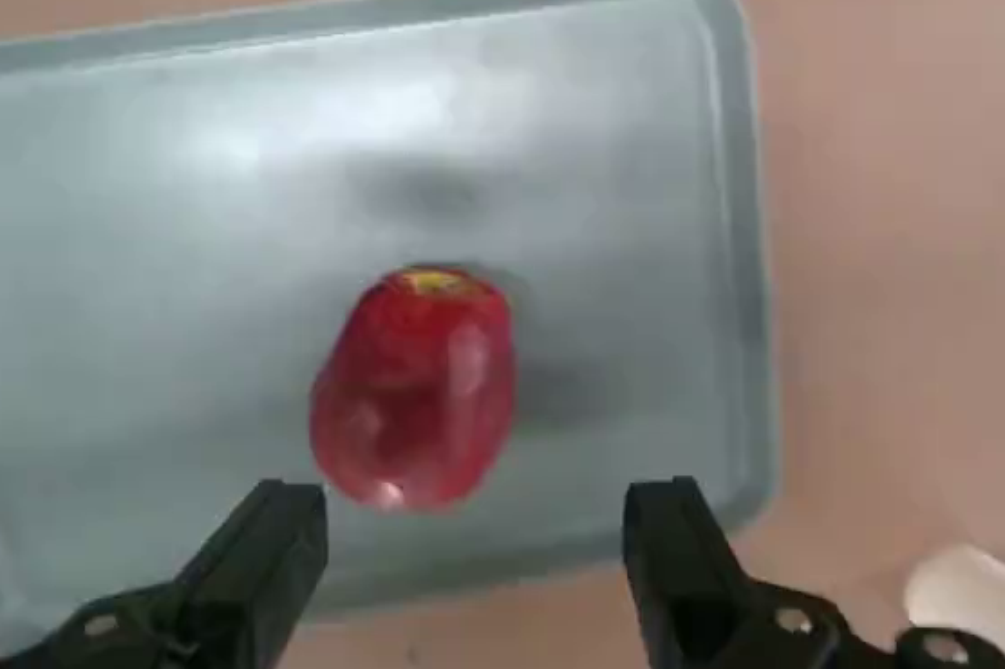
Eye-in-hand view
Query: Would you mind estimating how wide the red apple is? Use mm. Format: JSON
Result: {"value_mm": 71}
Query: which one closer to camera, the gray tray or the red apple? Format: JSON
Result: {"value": "red apple"}
